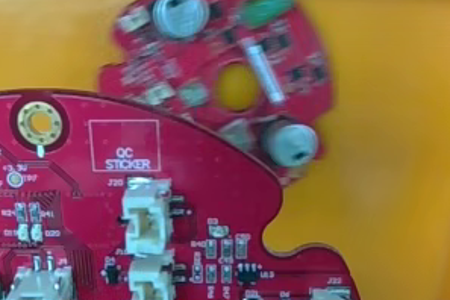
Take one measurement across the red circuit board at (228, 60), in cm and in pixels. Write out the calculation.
True span ≈ 8.6 cm
Endpoints: (126, 9), (326, 110)
Span in pixels = √((326 - 126)² + (110 - 9)²) = 224 px
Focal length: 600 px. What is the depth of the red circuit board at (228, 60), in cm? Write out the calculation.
Depth = focal length × true span / span in pixels = 600 × 8.6 / 224 = 23.0 cm
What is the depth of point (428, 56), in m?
0.233
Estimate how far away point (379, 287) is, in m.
0.275
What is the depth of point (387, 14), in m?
0.227
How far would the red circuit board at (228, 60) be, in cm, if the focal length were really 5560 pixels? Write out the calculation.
Depth = focal length × true span / span in pixels = 5560 × 8.6 / 224 = 213.5 cm
